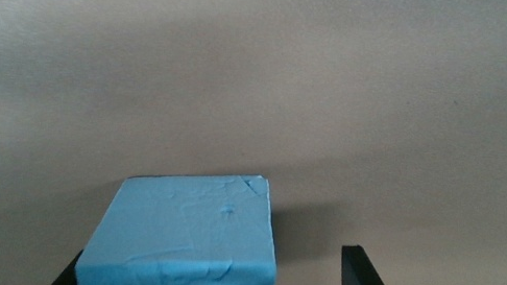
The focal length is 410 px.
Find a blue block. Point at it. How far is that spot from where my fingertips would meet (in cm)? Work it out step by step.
Where the fingertips would meet: at (223, 254), depth ≈ 16.4 cm
Blue block: at (176, 264), depth ≈ 11.9 cm
Forward = object depth − fingertip depth = 11.9 − 16.4 = -4.5 cm
Right of the fingertips ≈ -1.1 cm
Down from the fingertips ≈ -1.3 cm
Distance = √(forward² + right² + down²) = √((-4.5)² + (-1.1)² + (-1.3)²) = 4.8 cm
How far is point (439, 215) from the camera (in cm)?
19.1
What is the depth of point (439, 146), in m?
0.180
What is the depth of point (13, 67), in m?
0.163
